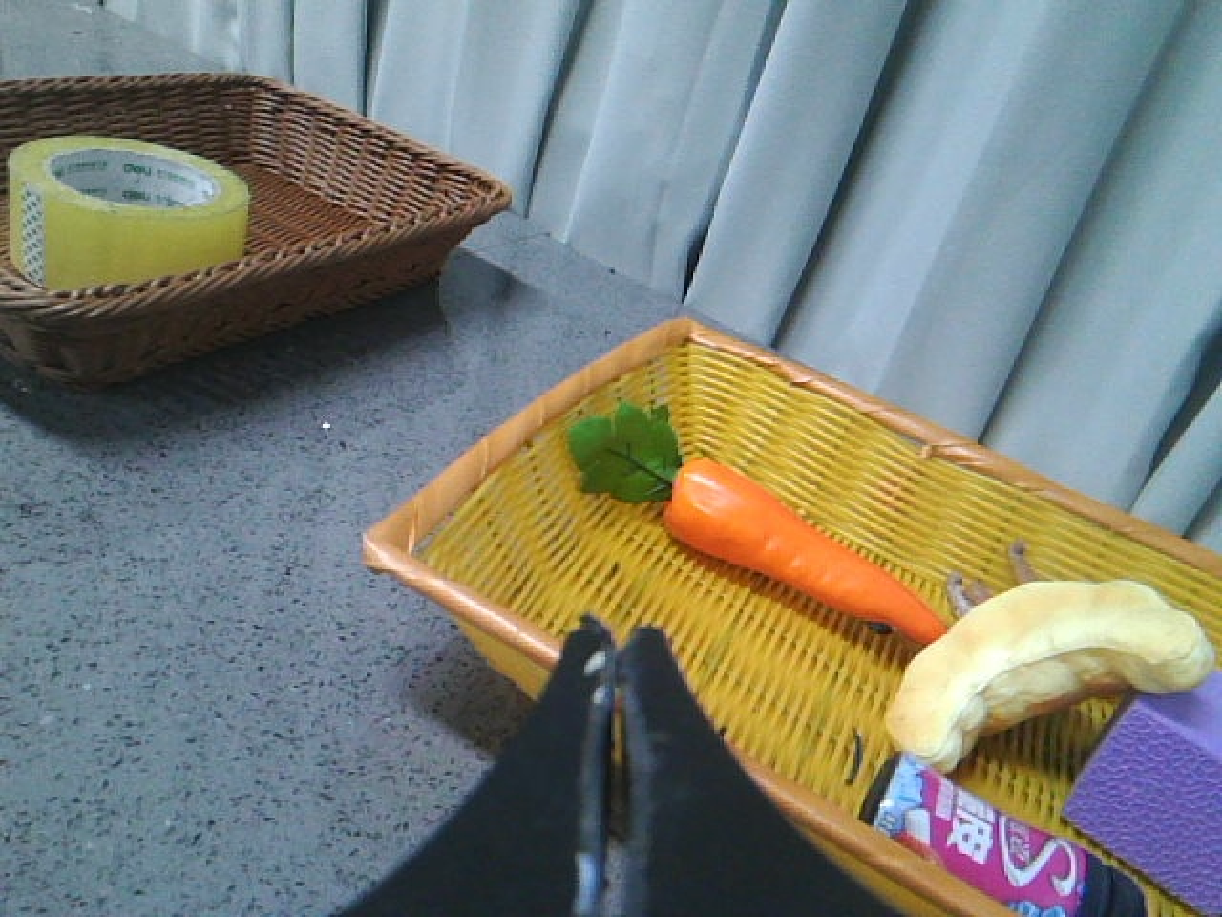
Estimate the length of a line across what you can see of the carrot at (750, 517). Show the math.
Real size: about 18.0 cm
Opposite edges: (577, 423), (939, 619)
Apparent size = sqrt((939 - 577)^2 + (619 - 423)^2) = 412 px
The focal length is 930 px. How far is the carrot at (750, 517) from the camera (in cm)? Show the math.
Depth = focal length * real size / apparent size = 930 * 18.0 / 412 = 40.6 cm
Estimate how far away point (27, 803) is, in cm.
26.3
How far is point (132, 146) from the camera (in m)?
0.510
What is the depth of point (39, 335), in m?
0.383
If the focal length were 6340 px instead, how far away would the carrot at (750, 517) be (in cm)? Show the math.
Depth = focal length * real size / apparent size = 6340 * 18.0 / 412 = 277.0 cm
